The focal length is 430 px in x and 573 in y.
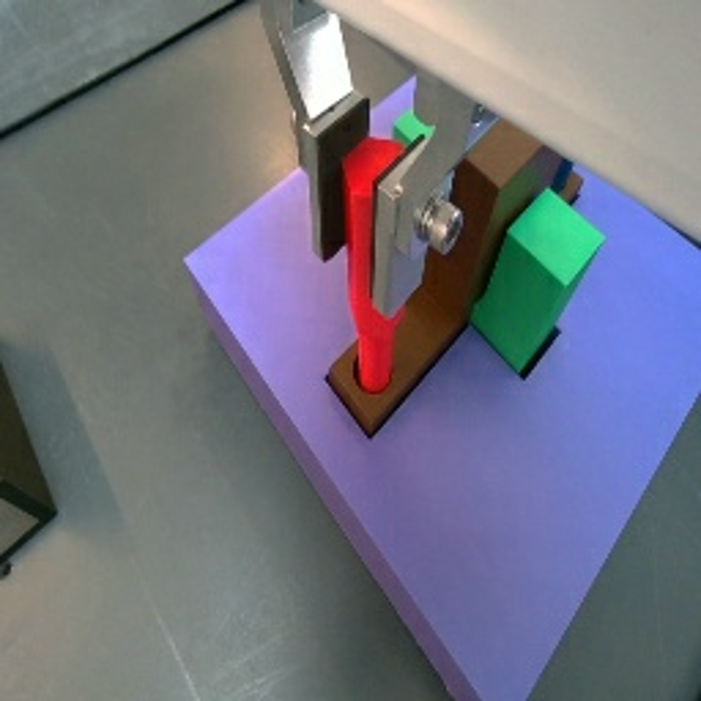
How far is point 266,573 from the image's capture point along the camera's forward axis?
0.230 metres

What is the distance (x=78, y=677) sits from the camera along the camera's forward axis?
0.210 metres

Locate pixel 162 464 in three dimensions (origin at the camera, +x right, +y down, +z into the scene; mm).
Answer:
(-107, 51, 252)

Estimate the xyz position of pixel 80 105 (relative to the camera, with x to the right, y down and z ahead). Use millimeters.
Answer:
(-233, -163, 376)

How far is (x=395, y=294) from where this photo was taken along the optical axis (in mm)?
149

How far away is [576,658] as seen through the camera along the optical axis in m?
0.214

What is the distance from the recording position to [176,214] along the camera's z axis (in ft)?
1.074

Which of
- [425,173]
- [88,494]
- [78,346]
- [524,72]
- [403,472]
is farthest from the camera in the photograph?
[78,346]

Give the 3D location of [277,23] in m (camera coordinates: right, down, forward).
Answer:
(-0.018, -0.069, 0.119)

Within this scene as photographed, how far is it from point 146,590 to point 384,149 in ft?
0.675

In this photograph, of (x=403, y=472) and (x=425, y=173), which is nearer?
(x=425, y=173)

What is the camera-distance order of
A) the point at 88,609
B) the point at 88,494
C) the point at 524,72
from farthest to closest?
the point at 88,494, the point at 88,609, the point at 524,72

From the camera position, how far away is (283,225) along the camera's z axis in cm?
25.2

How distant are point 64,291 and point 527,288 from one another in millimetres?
300

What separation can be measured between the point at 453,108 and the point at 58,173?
14.13 inches

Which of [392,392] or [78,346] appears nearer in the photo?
[392,392]

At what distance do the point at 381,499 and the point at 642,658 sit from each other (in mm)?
152

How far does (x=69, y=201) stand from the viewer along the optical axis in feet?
1.089

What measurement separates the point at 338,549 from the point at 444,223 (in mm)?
163

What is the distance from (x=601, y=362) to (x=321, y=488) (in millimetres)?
153

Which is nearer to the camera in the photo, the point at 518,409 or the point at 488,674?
the point at 488,674

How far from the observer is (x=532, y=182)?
0.587 feet

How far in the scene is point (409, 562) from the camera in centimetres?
18.1
